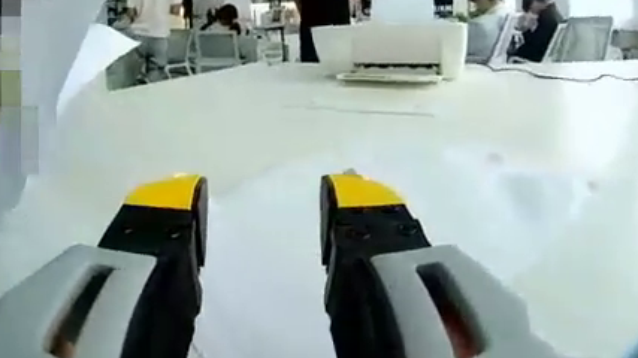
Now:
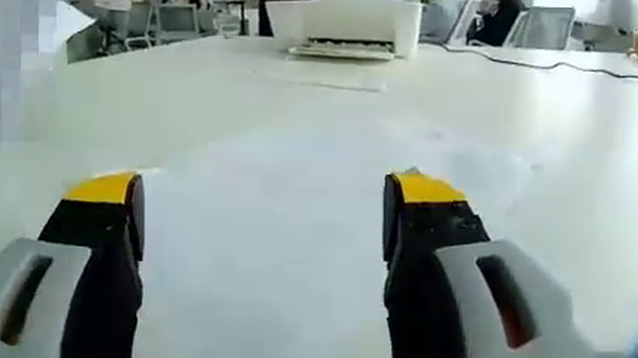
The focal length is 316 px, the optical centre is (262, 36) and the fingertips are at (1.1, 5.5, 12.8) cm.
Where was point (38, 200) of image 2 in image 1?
[82, 227]
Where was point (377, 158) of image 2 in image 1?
[430, 183]
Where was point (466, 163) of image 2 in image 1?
[522, 185]
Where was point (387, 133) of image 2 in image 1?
[440, 157]
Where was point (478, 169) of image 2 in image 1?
[534, 190]
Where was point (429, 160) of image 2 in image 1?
[484, 183]
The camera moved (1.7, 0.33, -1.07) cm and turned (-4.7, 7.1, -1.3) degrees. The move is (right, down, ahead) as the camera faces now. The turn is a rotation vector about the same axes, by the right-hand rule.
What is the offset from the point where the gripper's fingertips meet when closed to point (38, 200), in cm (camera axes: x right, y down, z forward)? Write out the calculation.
In image 1: (82, 227)
Lens distortion: too large to triangulate
Estimated depth ≈ 18.0 cm
Right of the camera ≈ -18.1 cm
Down from the camera ≈ 13.3 cm
From the fingertips = (right, down, depth) - fingertips = (-18.1, 13.3, 18.0) - (1.1, 5.5, 12.8) = (-19.2, 7.8, 5.2) cm
Between the fingers? no
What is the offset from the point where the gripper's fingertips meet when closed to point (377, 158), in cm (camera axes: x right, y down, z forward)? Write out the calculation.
In image 1: (430, 183)
Lens distortion: too large to triangulate
Estimated depth ≈ 27.2 cm
Right of the camera ≈ 11.0 cm
Down from the camera ≈ 11.8 cm
From the fingertips = (right, down, depth) - fingertips = (11.0, 11.8, 27.2) - (1.1, 5.5, 12.8) = (9.9, 6.3, 14.4) cm
Between the fingers? no
